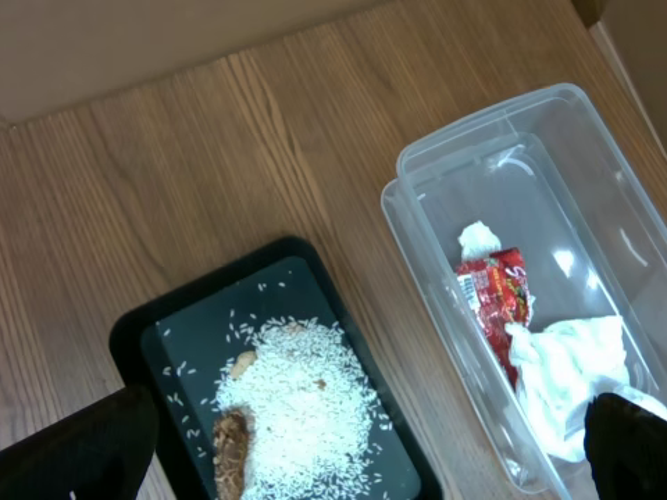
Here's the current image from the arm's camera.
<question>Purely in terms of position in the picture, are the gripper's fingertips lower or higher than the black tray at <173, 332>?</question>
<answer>Lower</answer>
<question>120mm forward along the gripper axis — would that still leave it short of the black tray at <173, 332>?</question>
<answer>Yep</answer>
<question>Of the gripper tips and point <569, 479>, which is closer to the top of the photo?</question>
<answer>The gripper tips</answer>
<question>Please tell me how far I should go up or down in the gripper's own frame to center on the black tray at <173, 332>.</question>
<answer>Down 170mm</answer>
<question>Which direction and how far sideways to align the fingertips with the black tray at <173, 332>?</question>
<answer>Left 181mm</answer>
